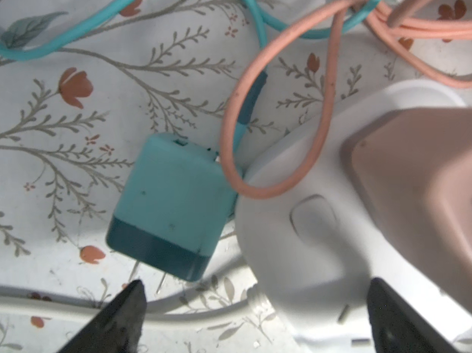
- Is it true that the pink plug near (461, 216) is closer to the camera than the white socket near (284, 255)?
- Yes
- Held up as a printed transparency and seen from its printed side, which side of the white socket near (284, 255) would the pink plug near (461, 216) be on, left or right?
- Right
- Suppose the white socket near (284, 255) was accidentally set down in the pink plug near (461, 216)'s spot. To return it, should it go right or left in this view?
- Left
